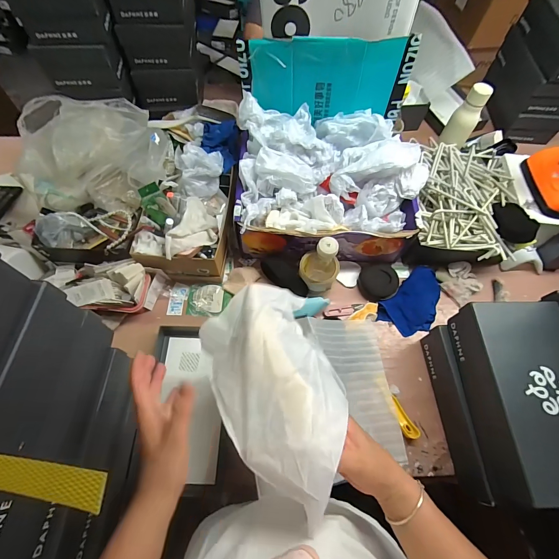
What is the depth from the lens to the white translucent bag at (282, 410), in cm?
38.1
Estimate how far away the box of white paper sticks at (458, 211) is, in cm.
77.4
